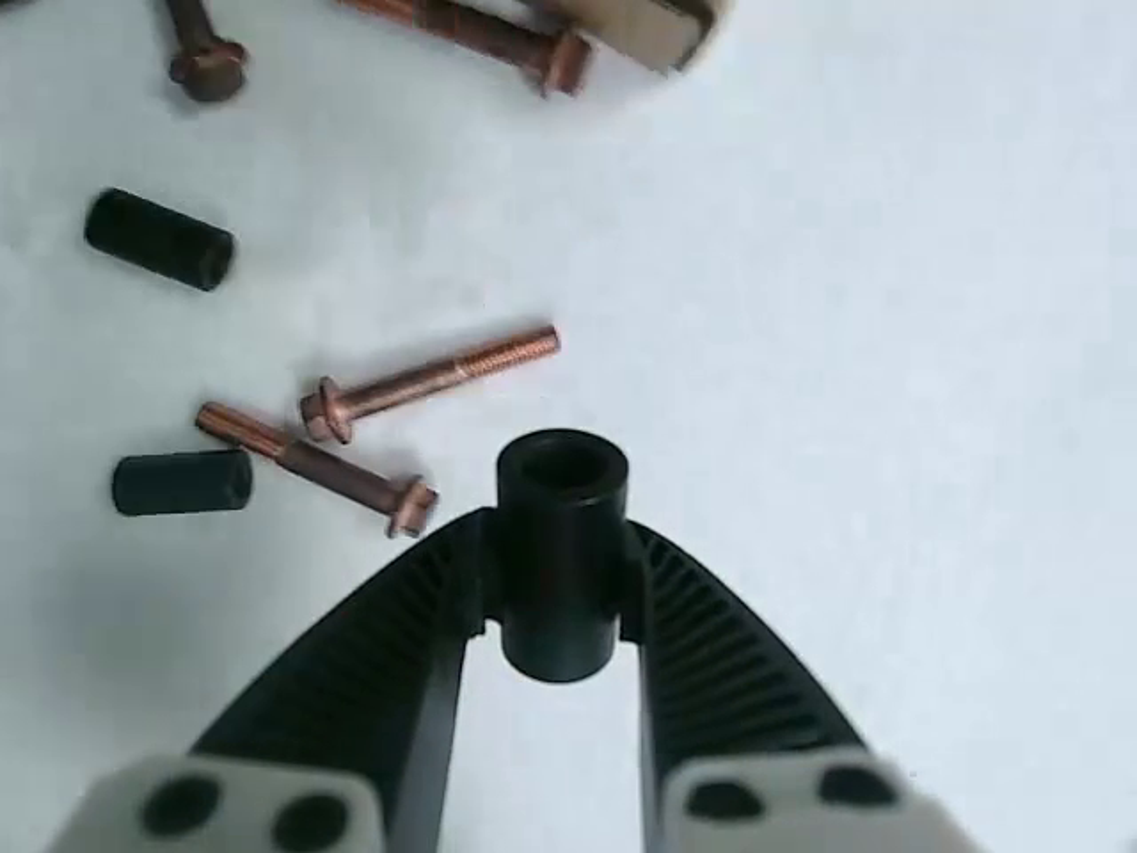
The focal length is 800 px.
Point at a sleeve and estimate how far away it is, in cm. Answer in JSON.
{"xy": [564, 566], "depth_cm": 12.2}
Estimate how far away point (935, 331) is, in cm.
23.0
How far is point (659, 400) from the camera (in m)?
0.234
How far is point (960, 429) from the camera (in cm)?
23.6
